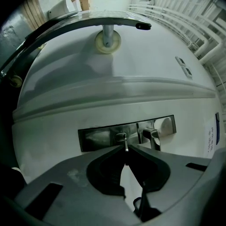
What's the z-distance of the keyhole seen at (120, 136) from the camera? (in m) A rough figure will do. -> Approximately 0.17 metres.
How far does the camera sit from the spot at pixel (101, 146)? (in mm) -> Approximately 177 millimetres.
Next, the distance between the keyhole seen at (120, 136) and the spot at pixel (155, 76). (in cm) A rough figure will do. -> Approximately 28 centimetres.
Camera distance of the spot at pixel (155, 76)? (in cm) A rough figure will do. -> Approximately 23 centimetres.
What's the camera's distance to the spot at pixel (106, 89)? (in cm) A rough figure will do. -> Approximately 22 centimetres.
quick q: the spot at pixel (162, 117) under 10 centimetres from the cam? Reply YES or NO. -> NO.
